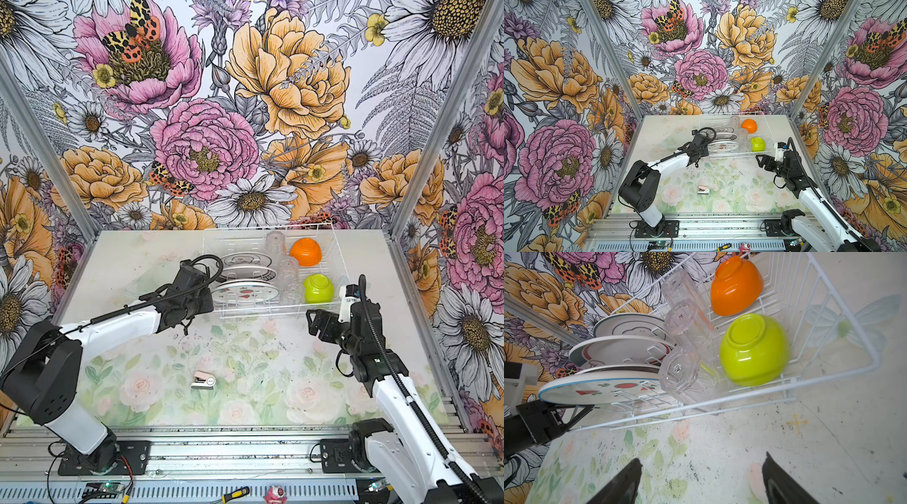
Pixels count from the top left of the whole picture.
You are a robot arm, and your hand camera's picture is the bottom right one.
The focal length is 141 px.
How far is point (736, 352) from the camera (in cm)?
17.9
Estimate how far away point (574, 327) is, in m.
0.683
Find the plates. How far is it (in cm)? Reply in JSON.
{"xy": [597, 391], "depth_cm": 22.8}
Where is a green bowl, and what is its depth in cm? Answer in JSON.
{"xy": [755, 350], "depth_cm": 17.0}
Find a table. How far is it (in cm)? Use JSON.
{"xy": [722, 437], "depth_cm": 24.2}
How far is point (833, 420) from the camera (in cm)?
18.1
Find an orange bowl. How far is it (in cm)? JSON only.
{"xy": [734, 284], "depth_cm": 25.7}
